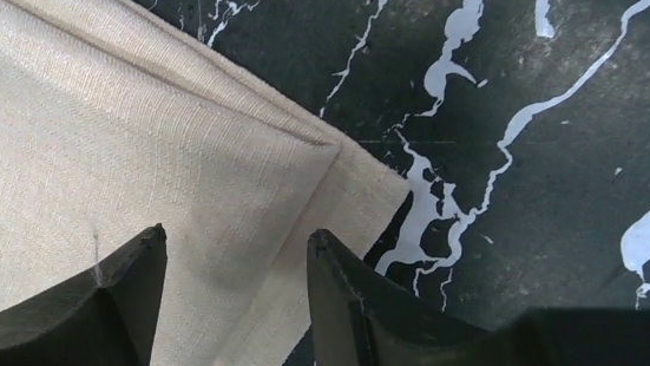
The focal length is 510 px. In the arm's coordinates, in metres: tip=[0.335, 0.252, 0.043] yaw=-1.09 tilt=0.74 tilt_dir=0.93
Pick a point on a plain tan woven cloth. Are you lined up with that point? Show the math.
Plain tan woven cloth: pixel (2, 123)
Going straight down, the gripper lands at: (256, 220)
Error right in the picture ≈ -0.102 m
Error up in the picture ≈ 0.029 m
Picture right, in the arm's axes = (cos(yaw), sin(yaw)) = (cos(-1.09), sin(-1.09)) = (0.462, -0.887)
Picture up, in the arm's axes = (-sin(yaw), cos(yaw)) = (0.887, 0.462)
Move = error right × picture right + error up × picture up = -0.102 × (0.462, -0.887) + 0.029 × (0.887, 0.462) = (-0.021, 0.104) m
New position = tip + move = (0.335, 0.252) + (-0.021, 0.104) = (0.314, 0.356) m
Distance to move = √((-0.021)² + 0.104²) = 0.106 m
Lined up (within 0.02 m)? 0.106 ≥ 0.02, so no
